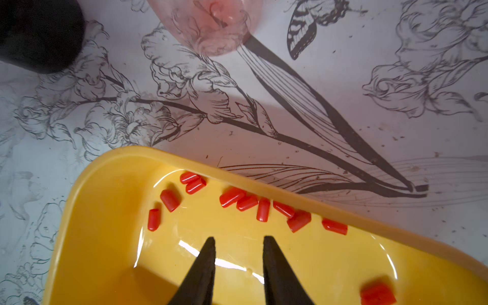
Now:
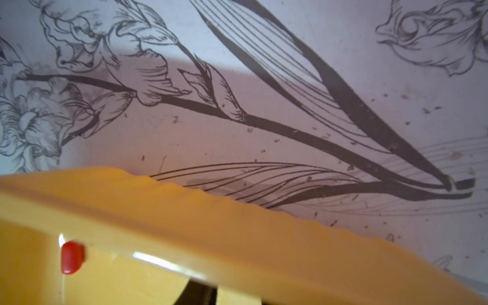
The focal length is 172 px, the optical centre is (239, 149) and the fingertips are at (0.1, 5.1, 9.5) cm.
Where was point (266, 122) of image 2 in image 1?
[290, 139]
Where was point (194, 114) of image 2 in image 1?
[243, 130]
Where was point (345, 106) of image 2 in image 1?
[342, 132]
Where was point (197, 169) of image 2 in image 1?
[242, 166]
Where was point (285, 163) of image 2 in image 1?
[301, 166]
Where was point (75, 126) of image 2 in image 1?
[163, 133]
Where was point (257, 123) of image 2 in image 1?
[284, 139]
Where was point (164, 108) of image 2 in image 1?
[224, 126]
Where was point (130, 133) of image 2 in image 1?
[200, 140]
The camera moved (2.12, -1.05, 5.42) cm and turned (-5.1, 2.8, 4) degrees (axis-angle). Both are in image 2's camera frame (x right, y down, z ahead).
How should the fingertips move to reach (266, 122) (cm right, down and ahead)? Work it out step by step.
In image 1: (290, 139)
Lens distortion: small
Without the rotation = (290, 139) rotated by (5.1, -2.8, -4) degrees = (280, 121)
Shift in x = 280 − 266 = 14 px
Pixels from centre = 280 − 239 = 41 px
Depth = (focal length × move right − pixels from centre × move ahead) ÷ shift = (172 × 2.12 − 41 × 5.42) ÷ 14 = (364.64 − 222.22) ÷ 14 = 142.42 ÷ 14 = 10.2 cm
Right of the camera = (x − centre x) × depth ÷ focal length = (266 − 239) × 10.2 ÷ 172 = 1.6 cm
Down from the camera = (y − centre y) × depth ÷ focal length = (122 − 149) × 10.2 ÷ 172 = -1.6 cm
Offset = (right, down, depth) − fingertips = (1.6, -1.6, 10.2) − (0.1, 5.1, 9.5) = (1.5, -6.7, 0.7) cm
Between the fingers? no
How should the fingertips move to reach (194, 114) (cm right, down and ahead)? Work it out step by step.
In image 1: (243, 130)
Lens distortion: small
Without the rotation = (243, 130) rotated by (5.1, -2.8, -4) degrees = (233, 114)
Shift in x = 233 − 194 = 39 px
Pixels from centre = 233 − 239 = -6 px
Depth = (focal length × move right − pixels from centre × move ahead) ÷ shift = (172 × 2.12 − (-6) × 5.42) ÷ 39 = (364.64 − (-32.52)) ÷ 39 = 397.16 ÷ 39 = 10.2 cm
Right of the camera = (x − centre x) × depth ÷ focal length = (194 − 239) × 10.2 ÷ 172 = -2.7 cm
Down from the camera = (y − centre y) × depth ÷ focal length = (114 − 149) × 10.2 ÷ 172 = -2.1 cm
Offset = (right, down, depth) − fingertips = (-2.7, -2.1, 10.2) − (0.1, 5.1, 9.5) = (-2.8, -7.2, 0.7) cm
Between the fingers? no
